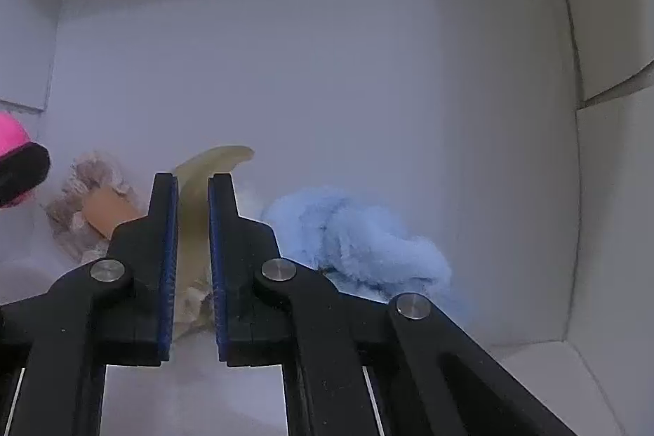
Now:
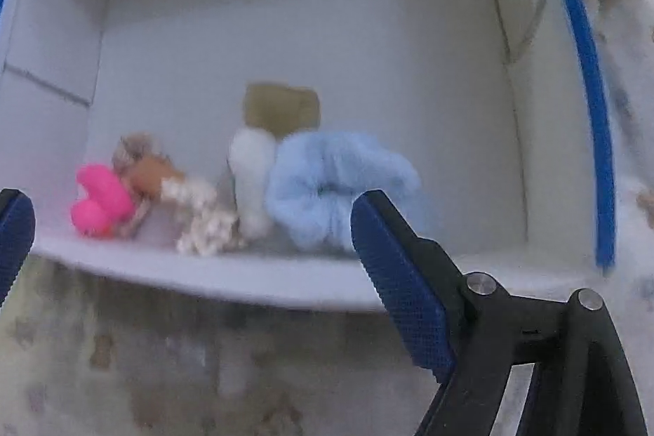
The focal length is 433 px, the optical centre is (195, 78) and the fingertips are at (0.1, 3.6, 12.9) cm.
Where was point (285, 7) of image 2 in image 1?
out of view
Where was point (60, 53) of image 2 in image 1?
[0, 55]
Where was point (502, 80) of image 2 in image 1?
[569, 129]
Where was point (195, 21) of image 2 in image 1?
[165, 11]
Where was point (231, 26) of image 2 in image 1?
[211, 20]
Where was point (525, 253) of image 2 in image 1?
[559, 352]
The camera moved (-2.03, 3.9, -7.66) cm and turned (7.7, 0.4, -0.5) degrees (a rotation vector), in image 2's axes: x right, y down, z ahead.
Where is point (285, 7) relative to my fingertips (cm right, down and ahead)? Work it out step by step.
Match in image 1: out of view, so can't triangulate
Depth by eye ≈ 30.1 cm
Right of the camera ≈ 6.5 cm
Down from the camera ≈ -5.1 cm
Offset = (right, down, depth) - fingertips = (6.5, -5.1, 30.1) - (0.1, 3.6, 12.9) = (6.4, -8.7, 17.2) cm
Between the fingers? no
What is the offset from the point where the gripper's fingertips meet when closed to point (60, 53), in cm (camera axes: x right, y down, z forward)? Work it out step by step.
Match in image 1: (0, 55)
Lens distortion: too large to triangulate
Depth by eye ≈ 34.3 cm
Right of the camera ≈ -11.1 cm
Down from the camera ≈ -2.0 cm
Offset = (right, down, depth) - fingertips = (-11.1, -2.0, 34.3) - (0.1, 3.6, 12.9) = (-11.2, -5.6, 21.4) cm
Between the fingers? no
